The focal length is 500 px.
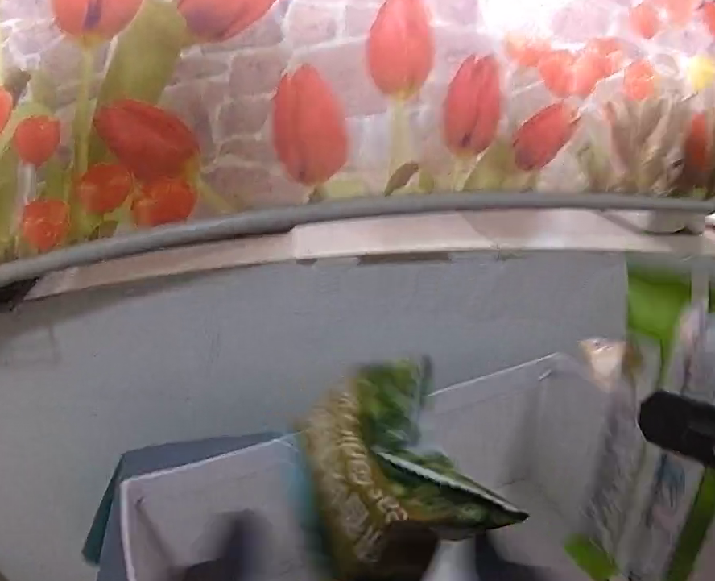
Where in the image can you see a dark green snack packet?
(387, 506)

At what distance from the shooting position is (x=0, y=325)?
0.412 m

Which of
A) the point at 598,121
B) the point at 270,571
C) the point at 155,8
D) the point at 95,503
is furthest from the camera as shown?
the point at 95,503

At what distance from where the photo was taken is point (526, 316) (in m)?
0.512

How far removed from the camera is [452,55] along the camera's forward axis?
1.267ft

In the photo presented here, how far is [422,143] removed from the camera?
419 millimetres

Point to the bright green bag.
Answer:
[668, 508]

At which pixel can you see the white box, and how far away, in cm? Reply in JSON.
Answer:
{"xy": [210, 506], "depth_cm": 24.3}

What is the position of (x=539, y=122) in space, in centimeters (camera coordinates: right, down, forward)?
(17.0, -16.7, 43.3)

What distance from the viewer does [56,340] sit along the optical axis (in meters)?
0.433

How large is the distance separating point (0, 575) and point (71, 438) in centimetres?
39.3

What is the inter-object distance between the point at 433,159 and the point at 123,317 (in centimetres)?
32.1

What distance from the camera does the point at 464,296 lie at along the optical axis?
1.611 ft

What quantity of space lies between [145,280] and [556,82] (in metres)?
0.425

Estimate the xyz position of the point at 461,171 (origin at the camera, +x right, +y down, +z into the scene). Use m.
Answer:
(0.093, -0.111, 0.439)

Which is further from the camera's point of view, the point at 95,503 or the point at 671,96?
the point at 95,503

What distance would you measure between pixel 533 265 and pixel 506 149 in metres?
0.126

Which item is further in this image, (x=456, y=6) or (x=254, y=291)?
(x=254, y=291)

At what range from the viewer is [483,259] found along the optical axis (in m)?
0.483

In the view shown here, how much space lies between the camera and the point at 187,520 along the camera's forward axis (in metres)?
0.241
